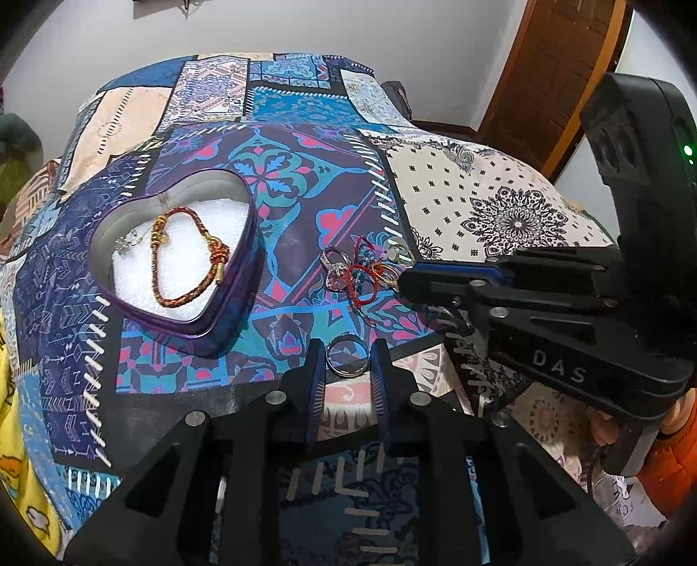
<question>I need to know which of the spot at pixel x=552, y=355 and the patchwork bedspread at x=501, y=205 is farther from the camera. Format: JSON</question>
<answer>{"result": "patchwork bedspread at x=501, y=205"}</answer>
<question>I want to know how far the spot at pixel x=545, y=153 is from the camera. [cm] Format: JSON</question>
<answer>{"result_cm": 128.9}</answer>
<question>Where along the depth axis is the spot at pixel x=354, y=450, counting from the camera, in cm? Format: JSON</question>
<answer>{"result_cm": 9.9}</answer>
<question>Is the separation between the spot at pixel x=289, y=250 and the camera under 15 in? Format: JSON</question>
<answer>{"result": true}</answer>
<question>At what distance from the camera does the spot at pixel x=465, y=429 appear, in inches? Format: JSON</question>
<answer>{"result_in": 2.5}</answer>
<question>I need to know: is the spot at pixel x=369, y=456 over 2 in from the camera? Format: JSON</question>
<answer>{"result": true}</answer>
